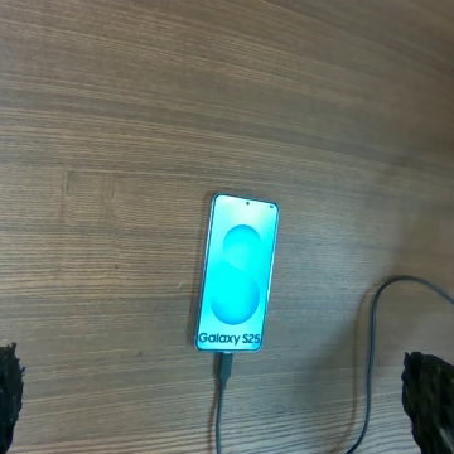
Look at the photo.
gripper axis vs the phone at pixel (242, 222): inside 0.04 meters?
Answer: Nope.
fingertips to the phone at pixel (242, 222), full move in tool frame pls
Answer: Right 0.021 meters / down 0.094 meters / forward 0.281 meters.
